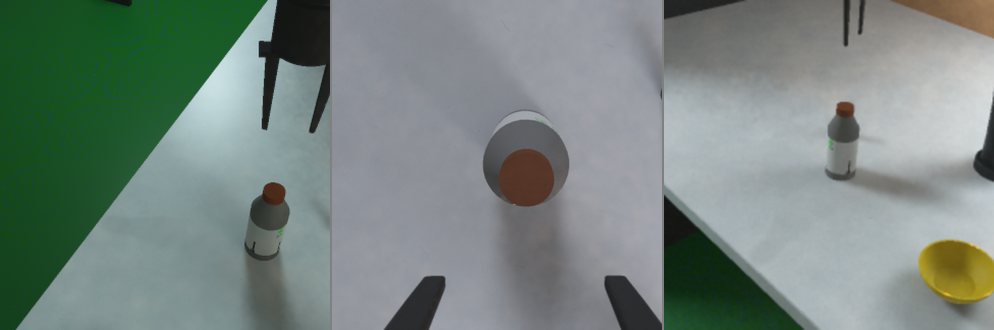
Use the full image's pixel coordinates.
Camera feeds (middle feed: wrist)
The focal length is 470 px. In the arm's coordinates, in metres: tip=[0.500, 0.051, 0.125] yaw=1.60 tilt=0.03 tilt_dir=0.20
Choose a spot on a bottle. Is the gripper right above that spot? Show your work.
Bottle: at (526, 159)
Going straight down, the gripper lands at: (524, 187)
Error right in the picture ≈ 0.000 m
Error up in the picture ≈ 0.016 m
Picture right, in the arm's axes = (cos(yaw), sin(yaw)) = (cos(1.60), sin(1.60)) = (-0.029, 1.000)
Picture up, in the arm's axes = (-sin(yaw), cos(yaw)) = (-1.000, -0.029)
Move = error right · picture right + error up · picture up = 0.000 · (-0.029, 1.000) + 0.016 · (-1.000, -0.029) = (-0.016, 0.000) m
New position = tip + move = (0.500, 0.051) + (-0.016, 0.000) = (0.484, 0.051) m
Length of the move = √((-0.016)² + 0.000²) = 0.016 m
Lined up (within 0.02 m)? 0.016 < 0.02, so yes
